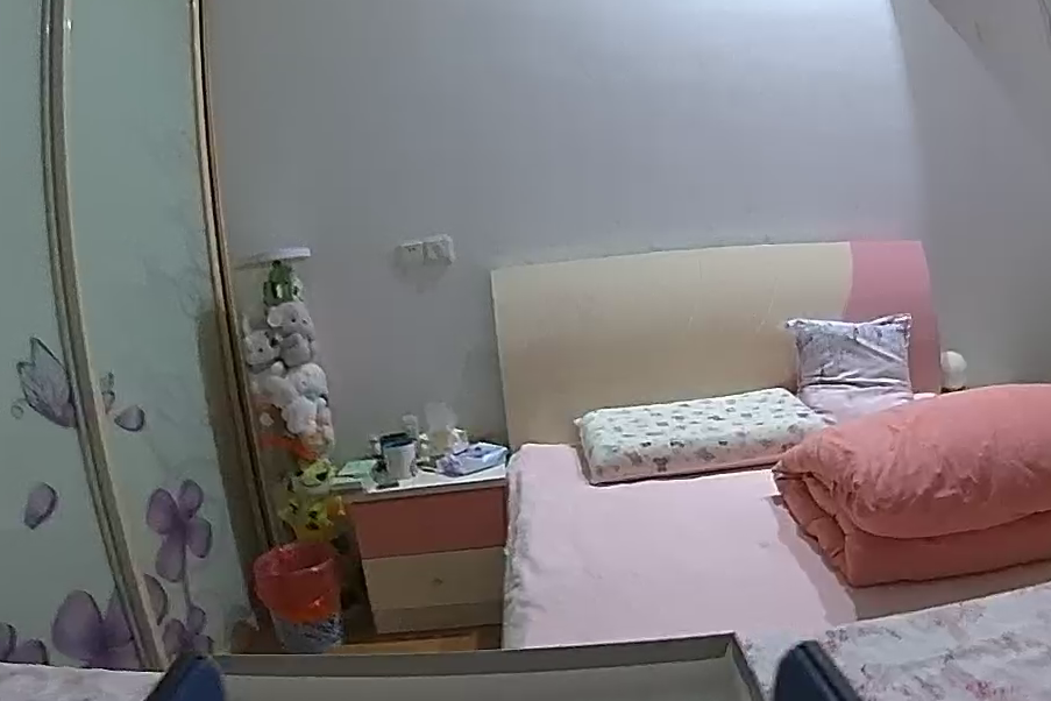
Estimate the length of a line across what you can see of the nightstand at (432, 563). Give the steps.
Actual size ≈ 47.8 cm
Endpoints: (425, 471), (438, 629)
Apparent size = √((438 − 425)² + (629 − 471)²) = 159 px
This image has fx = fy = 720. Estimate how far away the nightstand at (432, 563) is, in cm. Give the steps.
Depth = focal length × actual size ÷ apparent size = 720 × 47.8 ÷ 159 = 216.5 cm
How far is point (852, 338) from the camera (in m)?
2.036
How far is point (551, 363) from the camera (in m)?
2.215
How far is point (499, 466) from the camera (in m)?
2.100
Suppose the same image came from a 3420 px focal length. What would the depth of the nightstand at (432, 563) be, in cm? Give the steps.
Depth = focal length × actual size ÷ apparent size = 3420 × 47.8 ÷ 159 = 1028.2 cm
